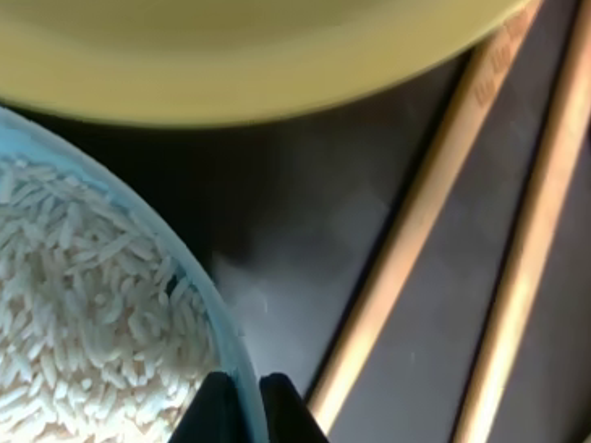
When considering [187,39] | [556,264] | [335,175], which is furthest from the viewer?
[556,264]

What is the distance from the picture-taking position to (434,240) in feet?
0.421

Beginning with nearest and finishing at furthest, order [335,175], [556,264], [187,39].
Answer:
[187,39]
[335,175]
[556,264]

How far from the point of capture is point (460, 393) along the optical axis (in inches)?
5.64

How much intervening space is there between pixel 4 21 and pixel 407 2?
73 millimetres

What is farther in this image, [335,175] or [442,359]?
[442,359]

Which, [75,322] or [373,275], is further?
[373,275]

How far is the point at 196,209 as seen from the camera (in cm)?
11.3

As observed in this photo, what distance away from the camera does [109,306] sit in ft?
0.331

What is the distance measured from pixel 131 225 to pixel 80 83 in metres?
0.028

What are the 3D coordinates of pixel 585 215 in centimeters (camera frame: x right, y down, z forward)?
(7.0, -0.1, 13.6)

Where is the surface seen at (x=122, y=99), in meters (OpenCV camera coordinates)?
(-0.029, -0.020, 0.085)

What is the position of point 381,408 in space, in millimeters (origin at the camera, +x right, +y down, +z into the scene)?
(22, 48, 139)

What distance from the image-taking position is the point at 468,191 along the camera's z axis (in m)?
0.127

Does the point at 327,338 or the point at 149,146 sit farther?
the point at 327,338

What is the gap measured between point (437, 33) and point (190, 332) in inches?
2.85

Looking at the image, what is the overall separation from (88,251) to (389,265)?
0.065 m

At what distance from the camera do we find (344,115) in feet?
0.372

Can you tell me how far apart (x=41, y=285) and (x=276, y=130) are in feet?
0.186

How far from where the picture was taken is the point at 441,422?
0.145 metres

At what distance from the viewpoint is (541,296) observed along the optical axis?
14.0 cm

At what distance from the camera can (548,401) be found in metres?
0.151
